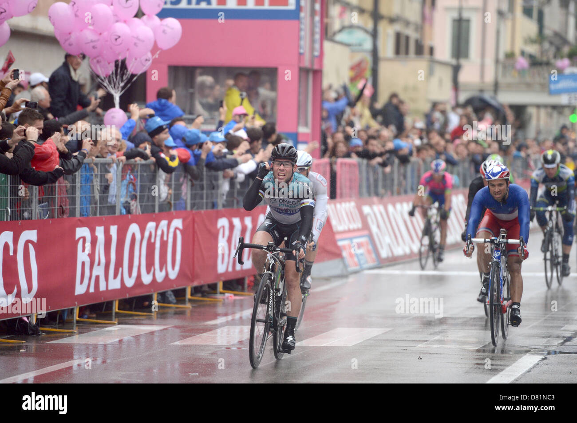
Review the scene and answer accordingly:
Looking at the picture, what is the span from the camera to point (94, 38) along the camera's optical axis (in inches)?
563

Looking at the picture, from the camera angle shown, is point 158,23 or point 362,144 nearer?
point 158,23

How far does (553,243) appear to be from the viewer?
653 inches

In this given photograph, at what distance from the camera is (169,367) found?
9.52m

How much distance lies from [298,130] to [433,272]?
472 centimetres

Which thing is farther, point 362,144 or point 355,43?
point 355,43

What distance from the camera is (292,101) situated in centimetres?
2128

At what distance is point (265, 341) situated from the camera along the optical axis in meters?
9.68

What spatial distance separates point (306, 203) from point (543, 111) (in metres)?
64.5

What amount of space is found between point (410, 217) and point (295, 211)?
11.8 meters

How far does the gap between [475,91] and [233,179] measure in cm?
4408

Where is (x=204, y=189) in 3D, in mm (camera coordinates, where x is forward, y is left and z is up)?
(15250, 1234, 321)

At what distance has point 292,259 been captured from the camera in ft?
32.7

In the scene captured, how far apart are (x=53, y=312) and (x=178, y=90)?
32.8 feet

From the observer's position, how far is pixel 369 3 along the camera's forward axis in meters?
43.5

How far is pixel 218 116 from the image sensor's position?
20.9 m

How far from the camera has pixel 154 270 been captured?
13.7 metres

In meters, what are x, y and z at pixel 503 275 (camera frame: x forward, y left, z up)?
(11.13, -2.32, -0.69)

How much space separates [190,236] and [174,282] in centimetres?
76

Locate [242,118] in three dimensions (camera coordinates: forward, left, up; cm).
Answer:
(1700, 76, 153)
